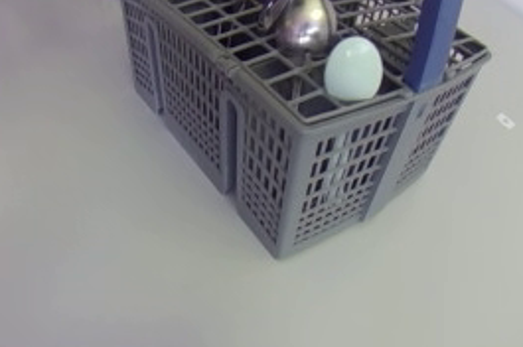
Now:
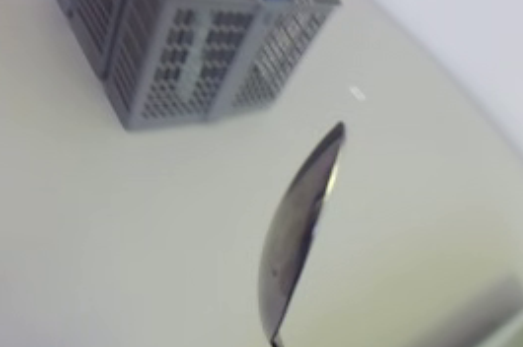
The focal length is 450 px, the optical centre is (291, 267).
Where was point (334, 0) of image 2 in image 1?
[484, 54]
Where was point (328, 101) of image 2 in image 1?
[480, 142]
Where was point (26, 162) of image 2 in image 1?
[173, 329]
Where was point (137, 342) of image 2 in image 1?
out of view
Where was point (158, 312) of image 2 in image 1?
out of view
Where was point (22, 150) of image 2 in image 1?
[164, 314]
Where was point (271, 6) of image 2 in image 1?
[424, 97]
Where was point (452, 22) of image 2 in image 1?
out of view
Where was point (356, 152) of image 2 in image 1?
out of view
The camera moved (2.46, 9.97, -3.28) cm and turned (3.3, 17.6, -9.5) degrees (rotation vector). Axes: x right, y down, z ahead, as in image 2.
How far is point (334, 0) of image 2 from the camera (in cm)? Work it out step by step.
Same point in image 1: (484, 54)
Lens distortion: too large to triangulate
Depth ≈ 28.6 cm
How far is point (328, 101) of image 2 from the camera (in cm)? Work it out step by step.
Same point in image 1: (480, 142)
Lens distortion: too large to triangulate
Depth ≈ 43.1 cm
